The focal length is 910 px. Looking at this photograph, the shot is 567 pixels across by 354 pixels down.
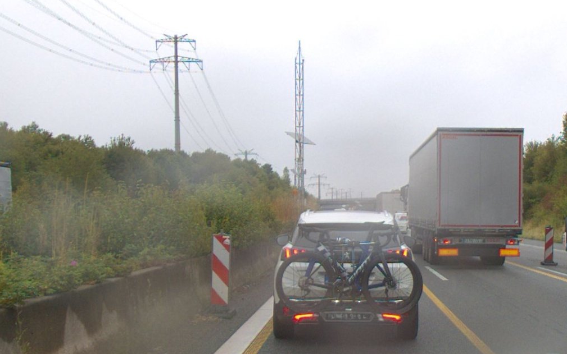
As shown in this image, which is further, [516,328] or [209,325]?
[209,325]

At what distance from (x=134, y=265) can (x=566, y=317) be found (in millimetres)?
6283

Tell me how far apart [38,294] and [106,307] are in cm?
139

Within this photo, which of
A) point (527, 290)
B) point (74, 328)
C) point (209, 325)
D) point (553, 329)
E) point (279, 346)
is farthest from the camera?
point (527, 290)

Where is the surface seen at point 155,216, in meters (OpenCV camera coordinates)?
(-1.95, 0.59, 14.17)

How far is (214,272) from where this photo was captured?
1626cm

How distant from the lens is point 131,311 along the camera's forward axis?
33.9 feet

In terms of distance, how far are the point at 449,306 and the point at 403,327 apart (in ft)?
18.5

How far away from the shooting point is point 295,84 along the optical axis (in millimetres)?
61254

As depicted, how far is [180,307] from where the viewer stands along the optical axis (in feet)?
39.2

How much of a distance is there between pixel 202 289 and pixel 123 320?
413 cm

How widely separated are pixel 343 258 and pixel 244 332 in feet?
6.99

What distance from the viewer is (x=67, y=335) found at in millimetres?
8088

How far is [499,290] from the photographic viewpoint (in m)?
18.5

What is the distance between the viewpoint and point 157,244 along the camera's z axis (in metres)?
13.8

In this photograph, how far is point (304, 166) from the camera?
61.2m

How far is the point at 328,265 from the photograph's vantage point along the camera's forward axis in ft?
32.8

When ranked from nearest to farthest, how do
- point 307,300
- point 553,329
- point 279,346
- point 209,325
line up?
point 307,300 < point 279,346 < point 553,329 < point 209,325

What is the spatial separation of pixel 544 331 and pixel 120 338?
18.4 ft

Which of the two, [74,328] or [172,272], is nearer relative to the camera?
[74,328]

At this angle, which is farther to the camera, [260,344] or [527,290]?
[527,290]

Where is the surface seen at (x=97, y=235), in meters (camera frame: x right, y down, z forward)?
(-2.25, 0.69, 11.29)

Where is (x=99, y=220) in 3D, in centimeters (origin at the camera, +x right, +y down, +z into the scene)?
(-258, 60, 1311)
